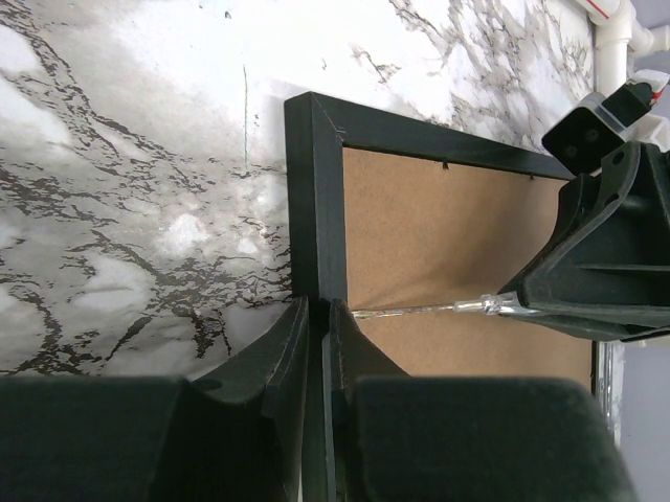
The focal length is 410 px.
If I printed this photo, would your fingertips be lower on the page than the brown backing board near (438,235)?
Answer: yes
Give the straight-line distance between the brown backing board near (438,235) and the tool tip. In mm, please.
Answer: 90 mm
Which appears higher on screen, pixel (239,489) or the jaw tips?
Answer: the jaw tips
